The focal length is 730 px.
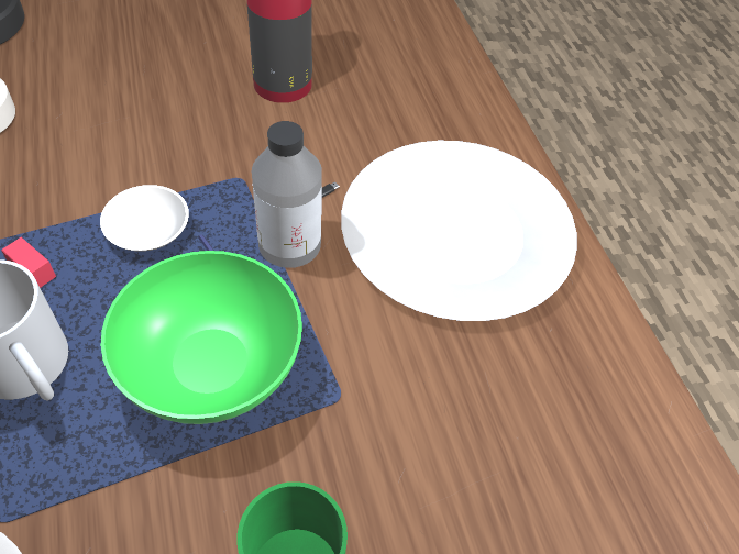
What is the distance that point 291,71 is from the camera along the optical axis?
821mm

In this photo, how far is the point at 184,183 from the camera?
0.769m

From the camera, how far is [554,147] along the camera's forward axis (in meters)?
2.158

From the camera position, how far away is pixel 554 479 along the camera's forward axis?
0.600 m

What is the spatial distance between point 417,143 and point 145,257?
0.313 meters

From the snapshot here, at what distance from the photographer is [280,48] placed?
793mm

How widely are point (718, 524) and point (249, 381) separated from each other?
39.8cm

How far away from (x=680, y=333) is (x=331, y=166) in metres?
1.301

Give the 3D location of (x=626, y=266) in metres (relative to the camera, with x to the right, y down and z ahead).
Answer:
(0.665, -0.027, 1.907)

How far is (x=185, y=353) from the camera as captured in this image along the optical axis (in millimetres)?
641

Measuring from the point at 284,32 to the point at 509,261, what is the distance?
33.9 centimetres

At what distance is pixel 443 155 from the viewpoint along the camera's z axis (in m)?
0.799

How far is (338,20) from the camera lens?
3.135ft

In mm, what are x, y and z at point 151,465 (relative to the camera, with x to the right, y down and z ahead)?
(-175, 151, 583)

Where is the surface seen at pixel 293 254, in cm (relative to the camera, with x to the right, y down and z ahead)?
(-7.3, -2.1, 69.3)

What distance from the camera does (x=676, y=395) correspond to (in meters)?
0.654

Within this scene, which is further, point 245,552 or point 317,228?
point 317,228

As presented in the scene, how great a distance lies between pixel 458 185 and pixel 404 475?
33.0cm

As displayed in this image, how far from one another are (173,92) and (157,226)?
0.210 m
